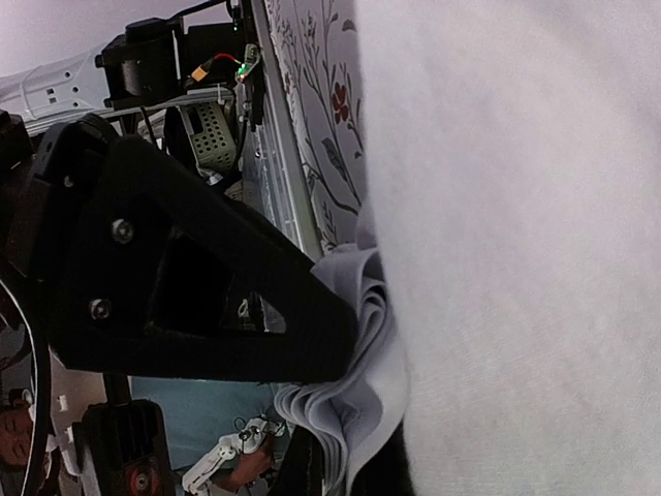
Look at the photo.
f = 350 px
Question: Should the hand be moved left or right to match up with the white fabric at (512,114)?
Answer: right

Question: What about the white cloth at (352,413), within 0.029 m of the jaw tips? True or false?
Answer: True.

